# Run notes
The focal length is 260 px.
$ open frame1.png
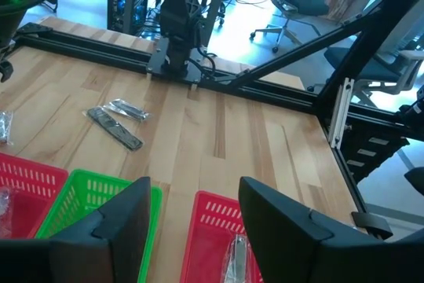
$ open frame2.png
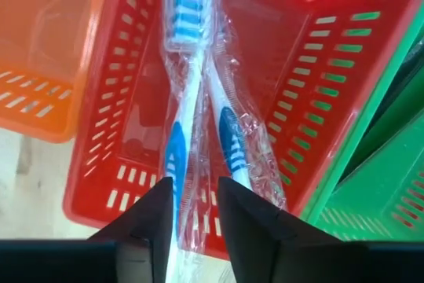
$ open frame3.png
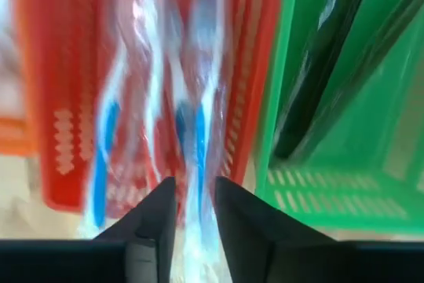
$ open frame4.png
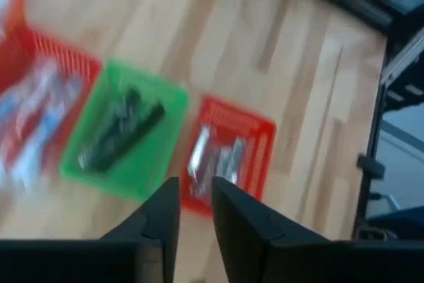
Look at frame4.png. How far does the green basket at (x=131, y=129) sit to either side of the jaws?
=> left: 72 mm
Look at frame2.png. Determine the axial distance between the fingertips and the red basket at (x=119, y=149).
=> 60 mm
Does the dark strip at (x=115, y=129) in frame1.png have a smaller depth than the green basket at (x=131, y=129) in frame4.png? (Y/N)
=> N
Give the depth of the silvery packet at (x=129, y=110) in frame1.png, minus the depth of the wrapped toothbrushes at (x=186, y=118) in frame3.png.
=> 351 mm
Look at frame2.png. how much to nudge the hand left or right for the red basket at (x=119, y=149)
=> left: 47 mm
